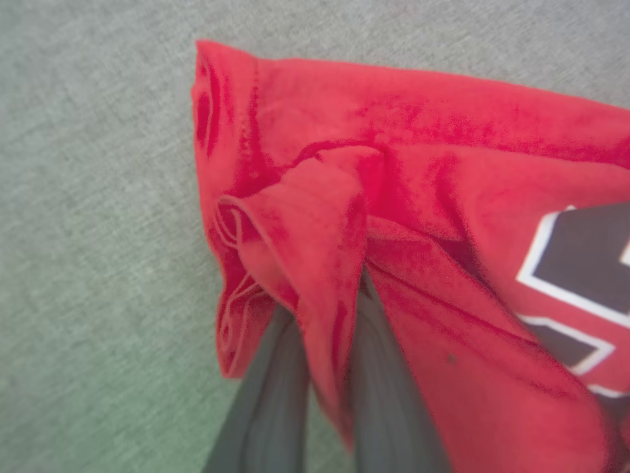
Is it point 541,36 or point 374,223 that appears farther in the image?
point 541,36

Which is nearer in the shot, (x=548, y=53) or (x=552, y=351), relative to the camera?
(x=552, y=351)

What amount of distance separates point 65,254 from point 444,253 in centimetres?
11.0

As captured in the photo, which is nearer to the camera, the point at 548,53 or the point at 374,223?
the point at 374,223

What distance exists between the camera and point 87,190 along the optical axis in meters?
0.098

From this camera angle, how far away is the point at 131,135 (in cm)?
10.1

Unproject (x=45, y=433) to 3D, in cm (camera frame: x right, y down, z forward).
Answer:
(-7.3, 5.3, 8.9)

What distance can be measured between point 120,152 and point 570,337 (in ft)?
0.469

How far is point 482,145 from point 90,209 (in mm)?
124

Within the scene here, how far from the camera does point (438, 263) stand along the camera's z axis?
0.095 meters

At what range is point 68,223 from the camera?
0.096 m

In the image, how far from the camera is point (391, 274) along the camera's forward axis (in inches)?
3.86

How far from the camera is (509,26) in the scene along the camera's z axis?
0.118 metres

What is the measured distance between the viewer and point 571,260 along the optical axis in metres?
0.082

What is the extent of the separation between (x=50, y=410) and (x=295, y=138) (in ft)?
0.335

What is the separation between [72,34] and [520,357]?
0.175 metres

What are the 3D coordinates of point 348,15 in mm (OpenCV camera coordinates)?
(12, -80, 112)

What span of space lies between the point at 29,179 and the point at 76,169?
14 millimetres

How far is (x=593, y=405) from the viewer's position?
0.090 meters

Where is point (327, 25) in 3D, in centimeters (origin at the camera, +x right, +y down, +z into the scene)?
(0.4, -7.5, 11.1)

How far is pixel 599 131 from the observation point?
10.5 centimetres
